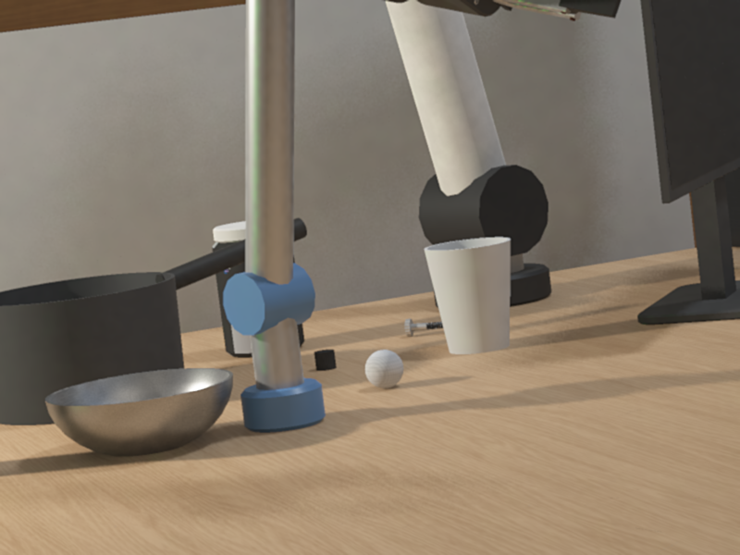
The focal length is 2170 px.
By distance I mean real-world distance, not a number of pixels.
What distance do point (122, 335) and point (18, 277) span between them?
1.951ft

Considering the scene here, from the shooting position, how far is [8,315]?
203.4 centimetres

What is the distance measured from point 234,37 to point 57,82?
228 millimetres

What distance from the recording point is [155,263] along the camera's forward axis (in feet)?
8.715

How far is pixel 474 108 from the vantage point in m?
2.449

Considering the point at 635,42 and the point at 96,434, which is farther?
the point at 635,42

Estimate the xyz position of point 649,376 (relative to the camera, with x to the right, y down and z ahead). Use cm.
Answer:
(24.5, 8.7, 189.9)

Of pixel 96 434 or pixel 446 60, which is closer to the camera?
pixel 96 434

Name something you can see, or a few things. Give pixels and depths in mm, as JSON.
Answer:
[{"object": "cap", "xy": [325, 360], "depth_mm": 2158}, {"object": "ball", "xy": [384, 368], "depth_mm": 1991}]

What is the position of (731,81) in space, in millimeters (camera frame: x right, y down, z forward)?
(383, -207, 2298)

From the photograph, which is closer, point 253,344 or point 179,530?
point 179,530

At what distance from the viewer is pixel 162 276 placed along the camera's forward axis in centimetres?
216.4

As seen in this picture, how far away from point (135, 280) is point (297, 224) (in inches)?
7.02

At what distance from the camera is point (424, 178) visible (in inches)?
109.00

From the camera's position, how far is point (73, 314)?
6.632ft

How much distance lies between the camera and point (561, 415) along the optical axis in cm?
177.0

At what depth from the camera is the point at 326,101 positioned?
271.8cm

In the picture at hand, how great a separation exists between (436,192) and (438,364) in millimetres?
437
